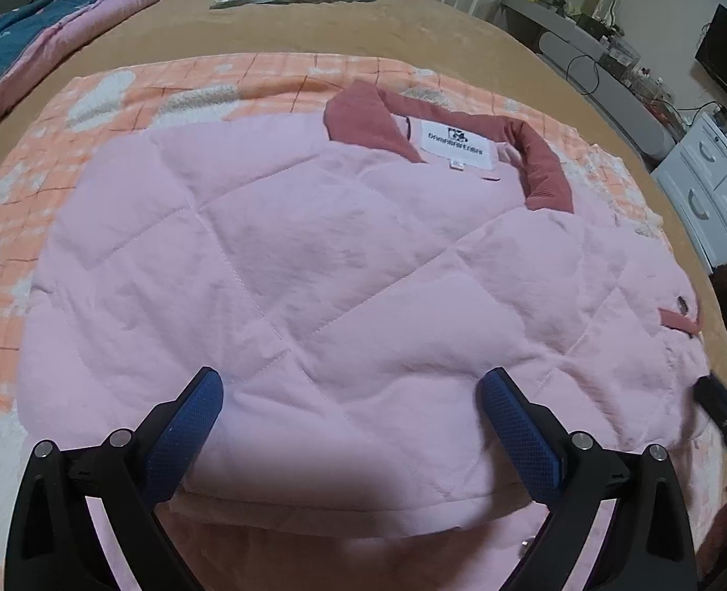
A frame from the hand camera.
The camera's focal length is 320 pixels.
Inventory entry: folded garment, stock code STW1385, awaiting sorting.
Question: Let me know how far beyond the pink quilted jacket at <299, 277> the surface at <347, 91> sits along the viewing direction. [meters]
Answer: 0.124

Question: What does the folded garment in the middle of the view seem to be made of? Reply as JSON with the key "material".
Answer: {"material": "quilted fabric"}

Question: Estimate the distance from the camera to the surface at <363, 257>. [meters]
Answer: 0.118

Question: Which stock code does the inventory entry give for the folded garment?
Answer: STW1385

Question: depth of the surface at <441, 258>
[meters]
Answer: 0.124

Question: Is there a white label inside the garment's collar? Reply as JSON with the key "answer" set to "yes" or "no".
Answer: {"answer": "yes"}

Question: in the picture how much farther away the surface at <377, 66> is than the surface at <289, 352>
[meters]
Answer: 0.225

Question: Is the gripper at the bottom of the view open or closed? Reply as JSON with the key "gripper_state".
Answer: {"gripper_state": "open"}

